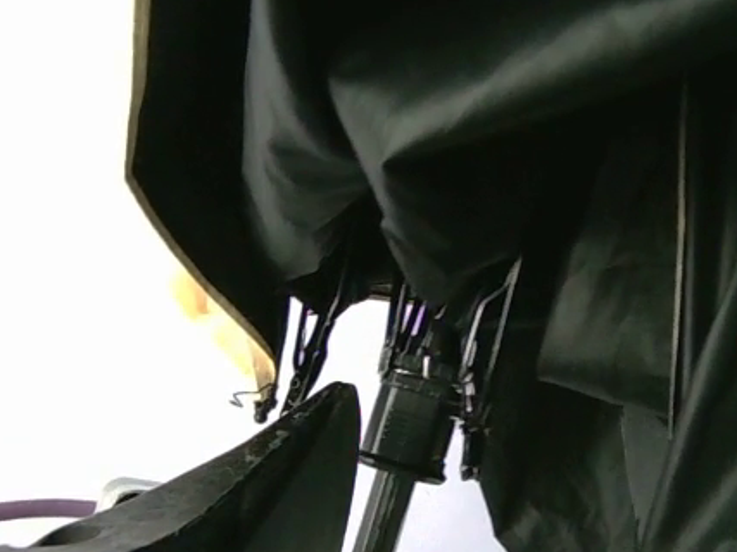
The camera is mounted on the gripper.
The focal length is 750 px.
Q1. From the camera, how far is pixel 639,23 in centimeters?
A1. 7.7 cm

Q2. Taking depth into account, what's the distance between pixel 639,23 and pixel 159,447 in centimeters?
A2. 60.5 cm

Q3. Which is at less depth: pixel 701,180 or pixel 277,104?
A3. Pixel 701,180

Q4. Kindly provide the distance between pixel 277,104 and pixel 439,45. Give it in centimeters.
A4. 2.9 cm

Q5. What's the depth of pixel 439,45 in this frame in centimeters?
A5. 9.6 cm

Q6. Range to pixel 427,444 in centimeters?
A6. 16.2 cm

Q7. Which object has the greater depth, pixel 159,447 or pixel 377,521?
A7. Pixel 159,447

